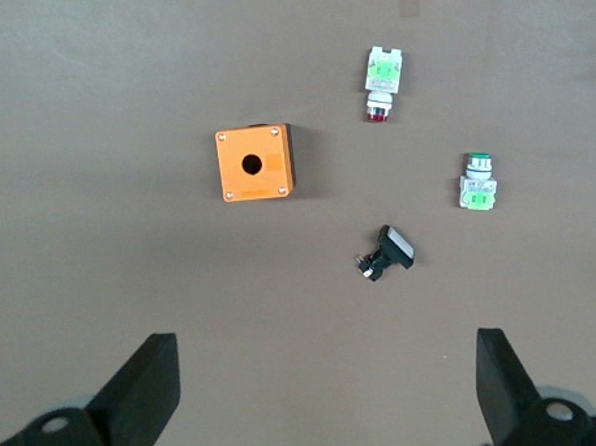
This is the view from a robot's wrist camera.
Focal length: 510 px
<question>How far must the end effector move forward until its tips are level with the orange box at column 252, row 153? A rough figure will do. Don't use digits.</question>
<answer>Thirty-eight centimetres.</answer>
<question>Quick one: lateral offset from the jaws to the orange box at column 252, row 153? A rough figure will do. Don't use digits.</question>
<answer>Left by eleven centimetres.</answer>
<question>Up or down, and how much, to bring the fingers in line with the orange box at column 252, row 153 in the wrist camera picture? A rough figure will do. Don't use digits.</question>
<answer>Up by three centimetres.</answer>
